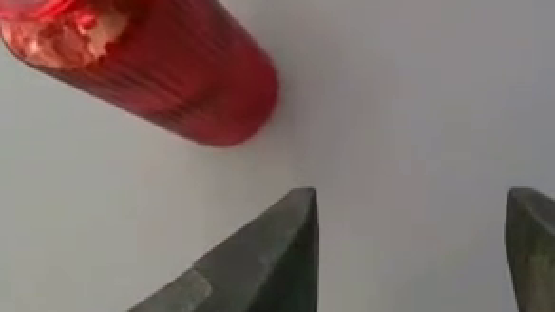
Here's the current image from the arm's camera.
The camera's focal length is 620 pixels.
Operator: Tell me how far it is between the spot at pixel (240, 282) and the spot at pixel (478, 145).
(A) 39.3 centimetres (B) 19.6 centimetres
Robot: (B)
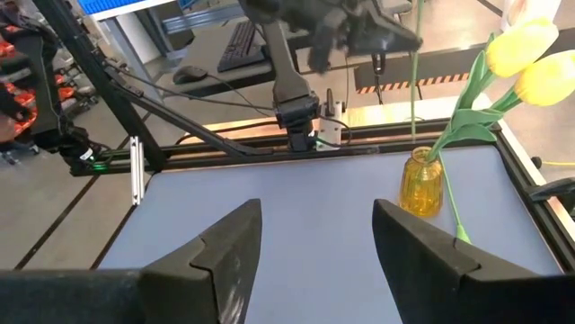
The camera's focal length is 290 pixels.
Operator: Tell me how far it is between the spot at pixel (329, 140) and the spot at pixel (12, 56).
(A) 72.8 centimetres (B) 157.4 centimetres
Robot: (A)
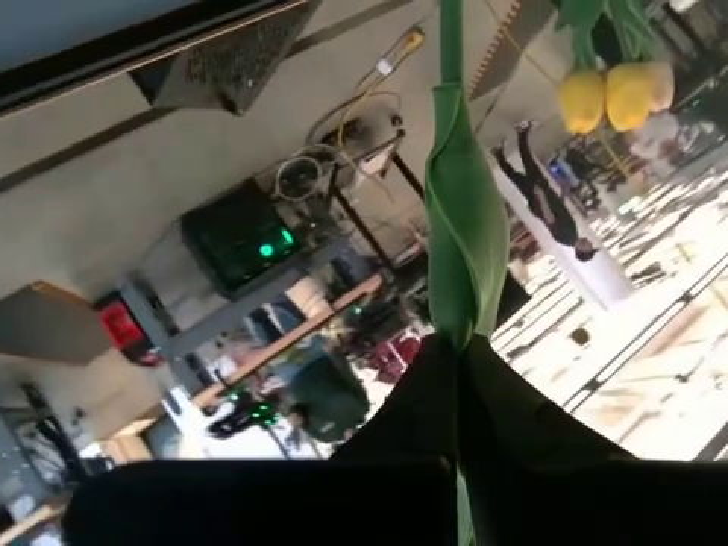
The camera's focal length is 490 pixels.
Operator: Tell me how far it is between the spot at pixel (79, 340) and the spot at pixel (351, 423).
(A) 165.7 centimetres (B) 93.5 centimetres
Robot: (A)
